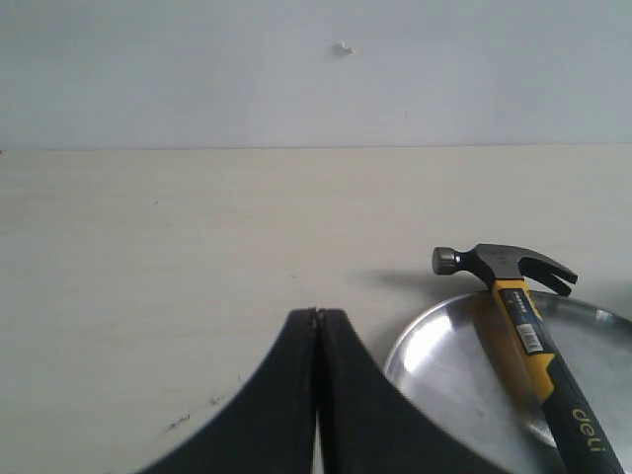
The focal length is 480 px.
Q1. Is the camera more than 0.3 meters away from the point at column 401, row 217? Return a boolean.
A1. true

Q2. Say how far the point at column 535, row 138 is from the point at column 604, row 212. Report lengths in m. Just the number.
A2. 0.152

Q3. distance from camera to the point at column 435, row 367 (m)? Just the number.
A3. 0.352

